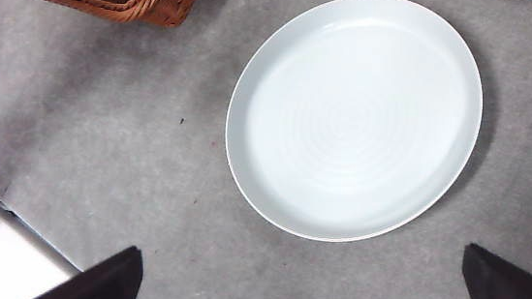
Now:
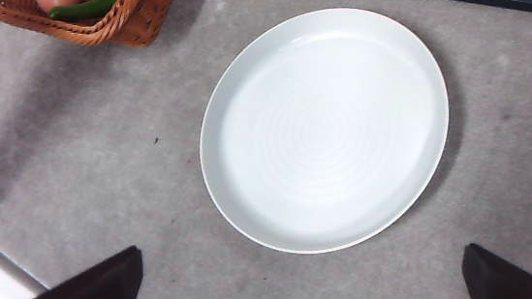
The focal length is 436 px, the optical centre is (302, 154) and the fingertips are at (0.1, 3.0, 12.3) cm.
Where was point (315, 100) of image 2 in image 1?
[343, 88]
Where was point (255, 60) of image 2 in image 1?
[285, 44]
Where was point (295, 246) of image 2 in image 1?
[317, 233]
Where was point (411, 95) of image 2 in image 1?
[443, 87]
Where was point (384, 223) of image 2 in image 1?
[408, 215]
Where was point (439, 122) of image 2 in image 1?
[470, 116]
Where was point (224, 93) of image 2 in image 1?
[251, 77]
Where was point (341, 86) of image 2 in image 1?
[371, 75]
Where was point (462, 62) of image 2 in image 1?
[499, 55]
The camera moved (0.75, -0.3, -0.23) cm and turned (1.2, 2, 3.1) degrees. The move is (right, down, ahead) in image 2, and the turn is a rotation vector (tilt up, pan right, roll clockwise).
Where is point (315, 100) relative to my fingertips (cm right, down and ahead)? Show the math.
Same point in image 1: (343, 88)
Lens distortion: small
Corrected for the turn = (343, 88) rotated by (-1.2, -2, -3.1) degrees = (324, 96)
Parallax in x = 324 - 315 = 9 px, too small to triangulate
Estimated depth ≈ 33.6 cm
Right of the camera = (x - centre x) * depth / focal length = (315 - 302) * 33.6 / 436 = 1.0 cm
Down from the camera = (y - centre y) * depth / focal length = (100 - 154) * 33.6 / 436 = -4.2 cm
From the fingertips = (right, down, depth) - fingertips = (1.0, -4.2, 33.6) - (0.1, 3.0, 12.3) = (0.9, -7.2, 21.3) cm
Between the fingers? no
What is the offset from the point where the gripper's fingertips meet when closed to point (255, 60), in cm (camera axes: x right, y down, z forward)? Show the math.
Same point in image 1: (285, 44)
Lens distortion: small
Corrected for the turn = (285, 44) rotated by (-1.2, -2, -3.1) degrees = (264, 55)
Parallax in x = 264 - 255 = 9 px, too small to triangulate
Estimated depth ≈ 35.9 cm
Right of the camera = (x - centre x) * depth / focal length = (255 - 302) * 35.9 / 436 = -3.9 cm
Down from the camera = (y - centre y) * depth / focal length = (60 - 154) * 35.9 / 436 = -7.7 cm
From the fingertips = (right, down, depth) - fingertips = (-3.9, -7.7, 35.9) - (0.1, 3.0, 12.3) = (-4.0, -10.7, 23.6) cm
Between the fingers? no
